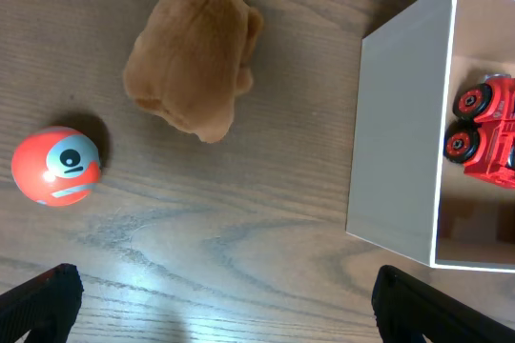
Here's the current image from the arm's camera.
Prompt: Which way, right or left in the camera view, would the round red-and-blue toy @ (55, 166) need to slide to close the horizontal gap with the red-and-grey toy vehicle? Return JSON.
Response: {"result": "right"}

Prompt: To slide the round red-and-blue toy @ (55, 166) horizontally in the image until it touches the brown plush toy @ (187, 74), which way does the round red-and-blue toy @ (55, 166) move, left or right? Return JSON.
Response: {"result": "right"}

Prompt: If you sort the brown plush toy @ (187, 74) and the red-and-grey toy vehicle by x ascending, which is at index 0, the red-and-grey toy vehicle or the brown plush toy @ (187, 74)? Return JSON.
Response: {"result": "the brown plush toy"}

